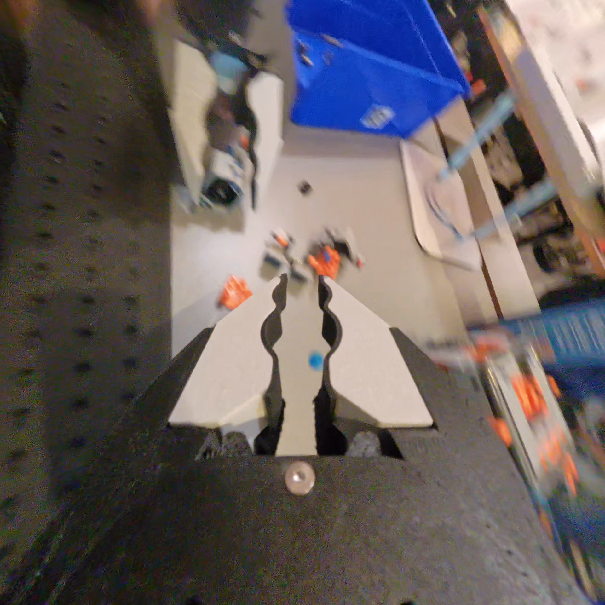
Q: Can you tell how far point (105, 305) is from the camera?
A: 168 millimeters
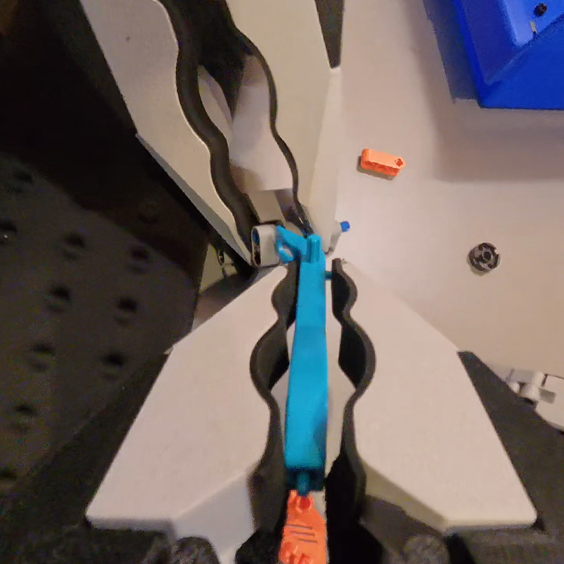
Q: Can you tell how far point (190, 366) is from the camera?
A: 91 millimeters
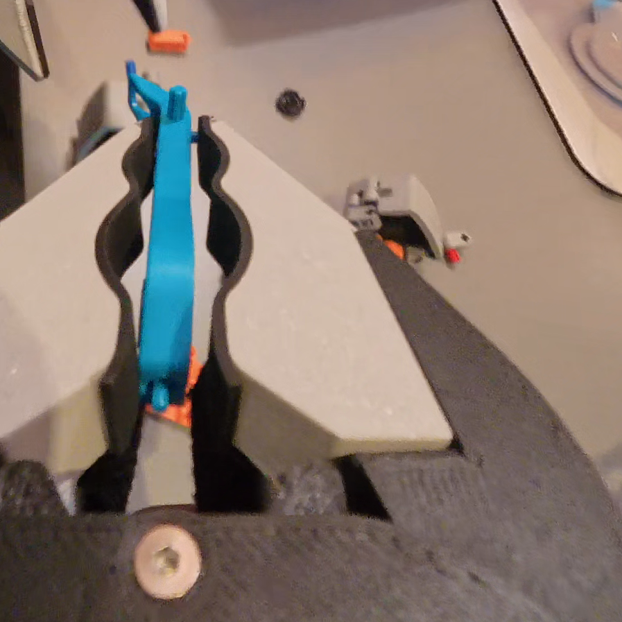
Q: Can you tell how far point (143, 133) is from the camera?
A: 112 millimeters
